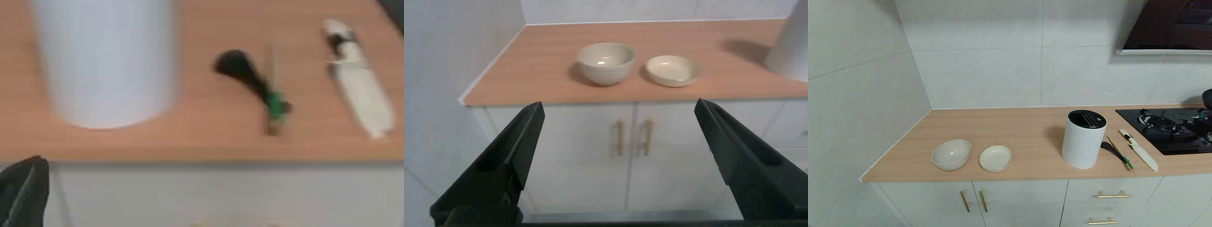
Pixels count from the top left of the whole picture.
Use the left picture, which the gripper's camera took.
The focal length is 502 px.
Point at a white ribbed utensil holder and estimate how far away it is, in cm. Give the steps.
Pixel: (100, 11)
Endpoints: (36, 20), (173, 7)
Apparent size = √((173 - 36)² + (20 - 7)²) = 138 px
True size ≈ 12.8 cm
Distance = focal length · true size / apparent size = 502 · 12.8 / 138 = 46.6 cm
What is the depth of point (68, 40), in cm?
44.9
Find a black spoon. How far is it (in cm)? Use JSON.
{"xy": [247, 77], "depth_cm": 56.6}
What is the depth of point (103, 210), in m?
0.552
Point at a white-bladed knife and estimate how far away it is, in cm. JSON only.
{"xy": [359, 77], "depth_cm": 56.1}
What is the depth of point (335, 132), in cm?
50.4
